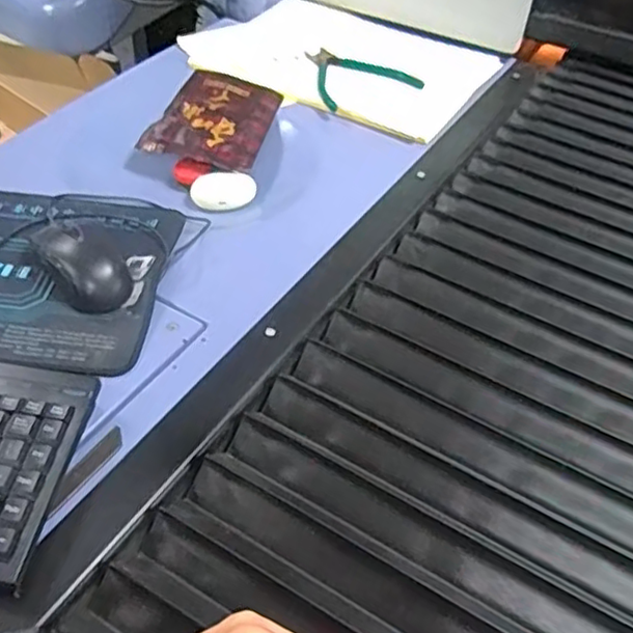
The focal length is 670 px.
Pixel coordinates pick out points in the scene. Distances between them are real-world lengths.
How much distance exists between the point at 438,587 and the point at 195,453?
6.89 inches

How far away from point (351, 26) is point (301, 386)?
60.3 cm

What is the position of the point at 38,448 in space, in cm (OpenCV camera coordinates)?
(-17.0, 8.1, 39.0)

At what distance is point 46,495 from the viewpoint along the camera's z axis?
1.226 ft

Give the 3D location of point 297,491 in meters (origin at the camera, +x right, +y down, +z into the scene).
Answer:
(-0.013, 0.118, 0.437)

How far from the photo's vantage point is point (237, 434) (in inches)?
17.96

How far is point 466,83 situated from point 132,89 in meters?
0.39

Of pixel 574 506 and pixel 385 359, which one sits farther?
pixel 385 359

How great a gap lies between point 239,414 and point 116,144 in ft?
1.28

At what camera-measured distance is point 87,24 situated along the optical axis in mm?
1423

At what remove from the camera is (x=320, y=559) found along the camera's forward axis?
39.8 cm

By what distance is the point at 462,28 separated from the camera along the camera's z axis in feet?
2.93

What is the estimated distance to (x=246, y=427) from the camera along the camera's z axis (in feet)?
1.50

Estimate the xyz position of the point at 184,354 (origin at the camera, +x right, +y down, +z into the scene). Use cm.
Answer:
(-10.0, 2.9, 49.3)

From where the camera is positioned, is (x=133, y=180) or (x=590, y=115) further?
(x=590, y=115)

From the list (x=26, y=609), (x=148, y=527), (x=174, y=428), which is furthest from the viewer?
(x=174, y=428)

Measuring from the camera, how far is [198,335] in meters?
0.51

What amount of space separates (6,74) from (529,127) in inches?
37.52

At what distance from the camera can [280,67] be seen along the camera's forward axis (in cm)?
82.8

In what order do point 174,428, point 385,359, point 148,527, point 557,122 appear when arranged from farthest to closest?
point 557,122, point 385,359, point 174,428, point 148,527

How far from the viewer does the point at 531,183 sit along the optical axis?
28.22 inches

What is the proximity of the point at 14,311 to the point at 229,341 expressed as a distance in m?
0.17

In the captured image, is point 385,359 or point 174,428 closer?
point 174,428
